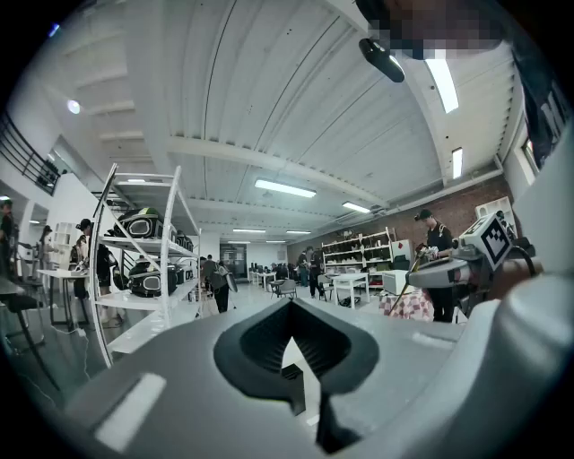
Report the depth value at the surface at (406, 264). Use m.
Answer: 2.710
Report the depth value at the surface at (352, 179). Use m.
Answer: 2.706
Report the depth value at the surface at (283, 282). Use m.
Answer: 3.466
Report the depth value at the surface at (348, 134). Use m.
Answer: 1.579
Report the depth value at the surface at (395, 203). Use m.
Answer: 3.703
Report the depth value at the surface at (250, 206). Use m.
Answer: 3.669
